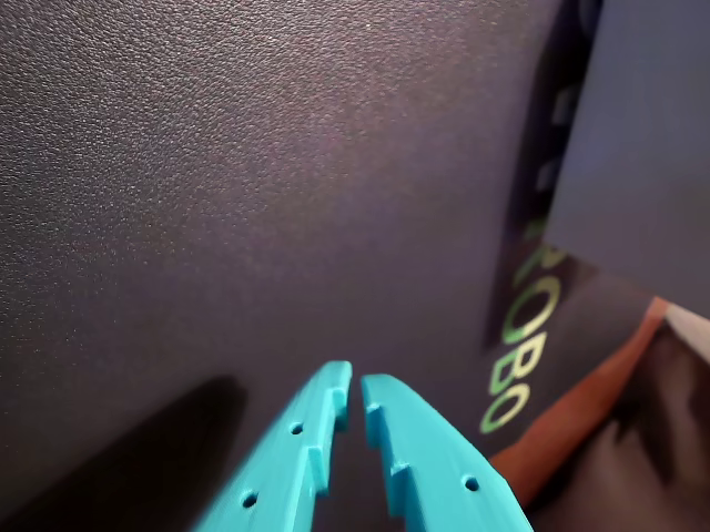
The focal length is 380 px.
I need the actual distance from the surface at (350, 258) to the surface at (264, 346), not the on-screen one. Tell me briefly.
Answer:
They're about 42 millimetres apart.
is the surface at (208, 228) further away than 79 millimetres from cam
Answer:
Yes.
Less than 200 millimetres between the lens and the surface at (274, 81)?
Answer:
Yes.
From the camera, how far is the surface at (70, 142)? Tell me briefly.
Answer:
The surface at (70, 142) sits about 82 millimetres away.
